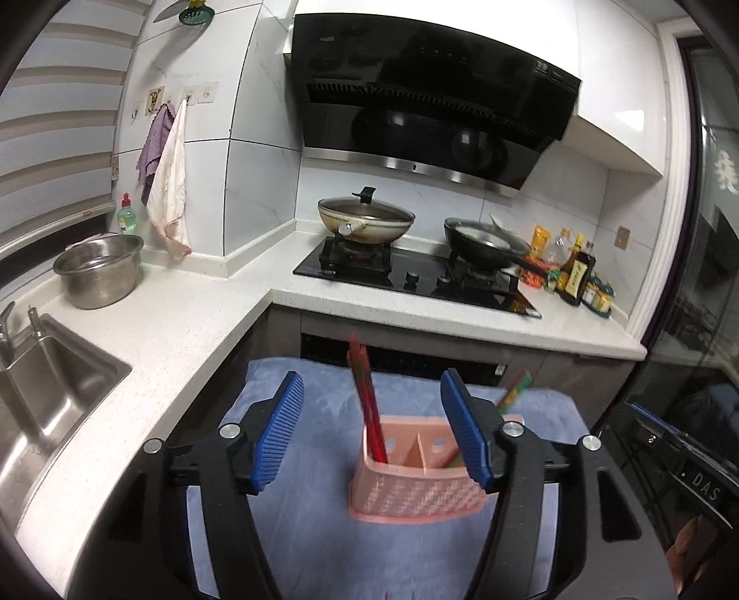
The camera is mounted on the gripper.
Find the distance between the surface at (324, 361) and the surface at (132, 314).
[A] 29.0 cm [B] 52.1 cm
B

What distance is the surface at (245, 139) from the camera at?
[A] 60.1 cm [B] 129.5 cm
A

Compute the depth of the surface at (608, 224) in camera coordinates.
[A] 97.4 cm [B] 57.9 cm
A

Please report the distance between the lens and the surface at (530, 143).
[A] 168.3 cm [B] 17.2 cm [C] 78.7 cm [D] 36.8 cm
C

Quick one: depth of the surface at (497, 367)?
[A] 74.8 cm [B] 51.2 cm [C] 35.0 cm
A

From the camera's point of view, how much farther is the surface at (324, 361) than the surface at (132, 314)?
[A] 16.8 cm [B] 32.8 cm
B

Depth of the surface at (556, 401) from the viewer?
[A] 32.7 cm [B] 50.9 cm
B

